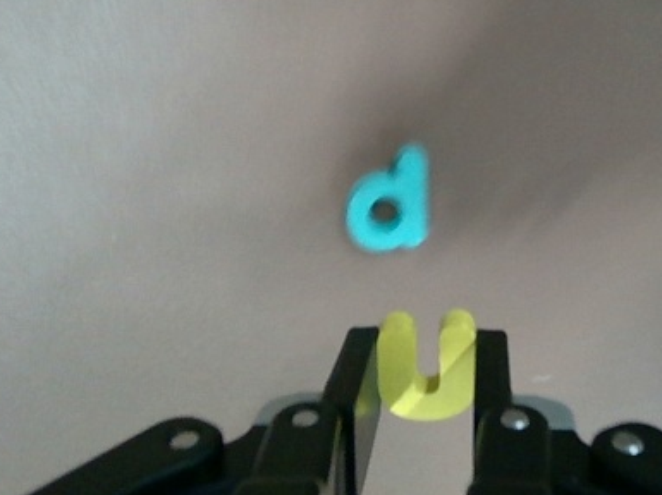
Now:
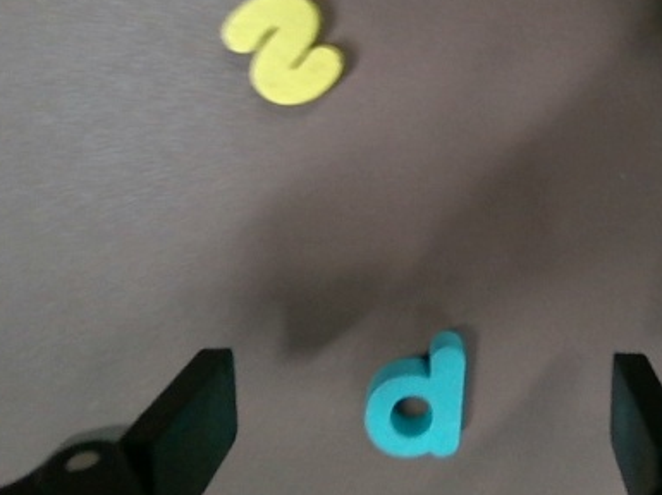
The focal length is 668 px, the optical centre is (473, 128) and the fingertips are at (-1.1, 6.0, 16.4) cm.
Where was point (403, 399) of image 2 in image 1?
[378, 201]
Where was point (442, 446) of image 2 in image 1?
[411, 238]
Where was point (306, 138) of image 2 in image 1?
out of view
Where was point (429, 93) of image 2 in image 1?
out of view
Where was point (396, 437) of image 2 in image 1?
[373, 233]
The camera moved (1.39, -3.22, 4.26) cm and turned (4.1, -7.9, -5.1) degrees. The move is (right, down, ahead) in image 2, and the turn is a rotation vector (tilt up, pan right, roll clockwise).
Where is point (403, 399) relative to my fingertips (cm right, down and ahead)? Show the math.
Same point in image 1: (378, 201)
Lens distortion: small
Corrected for the turn = (378, 201) rotated by (-4.1, 7.9, 5.1) degrees = (462, 244)
Disparity in y = 244 - 399 = -155 px
Pixels from centre = 244 - 128 = 116 px
Depth = (focal length · move down - pixels from centre · move ahead) / disparity = (668 · (-3.22) - 116 · 4.26) / (-155) = (-2150.96 - 494.16) / (-155) = -2645.12 / (-155) = 17.1 cm
Right of the camera = (x - centre x) · depth / focal length = (403 - 473) · 17.1 / 668 = -1.8 cm
Down from the camera = (y - centre y) · depth / focal length = (399 - 128) · 17.1 / 668 = 6.9 cm
Offset = (right, down, depth) - fingertips = (-1.8, 6.9, 17.1) - (-1.1, 6.0, 16.4) = (-0.7, 0.9, 0.7) cm
Would closing now pinch that exact spot? maybe
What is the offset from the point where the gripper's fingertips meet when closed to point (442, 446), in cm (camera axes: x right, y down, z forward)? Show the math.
Same point in image 1: (411, 238)
Lens distortion: small
Corrected for the turn = (411, 238) rotated by (-4.1, 7.9, 5.1) degrees = (491, 285)
Disparity in y = 285 - 446 = -161 px
Pixels from centre = 285 - 128 = 157 px
Depth = (focal length · move down - pixels from centre · move ahead) / disparity = (668 · (-3.22) - 157 · 4.26) / (-161) = (-2150.96 - 668.82) / (-161) = -2819.78 / (-161) = 17.5 cm
Right of the camera = (x - centre x) · depth / focal length = (442 - 473) · 17.5 / 668 = -0.8 cm
Down from the camera = (y - centre y) · depth / focal length = (446 - 128) · 17.5 / 668 = 8.3 cm
Offset = (right, down, depth) - fingertips = (-0.8, 8.3, 17.5) - (-1.1, 6.0, 16.4) = (0.3, 2.3, 1.1) cm
Would closing now pinch that exact spot? no
